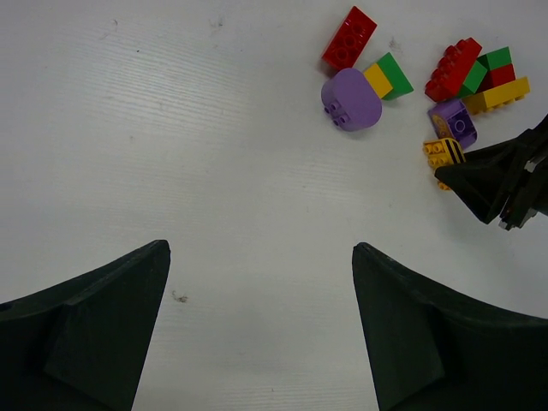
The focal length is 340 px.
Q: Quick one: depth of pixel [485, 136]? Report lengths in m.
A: ~0.404 m.
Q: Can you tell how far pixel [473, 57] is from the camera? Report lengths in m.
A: ~0.356 m.
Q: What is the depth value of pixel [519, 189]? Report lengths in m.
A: ~0.285 m.
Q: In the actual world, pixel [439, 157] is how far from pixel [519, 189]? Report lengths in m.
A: ~0.101 m.
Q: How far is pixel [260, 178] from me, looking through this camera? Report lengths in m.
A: ~0.343 m.
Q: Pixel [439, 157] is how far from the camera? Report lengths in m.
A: ~0.373 m.
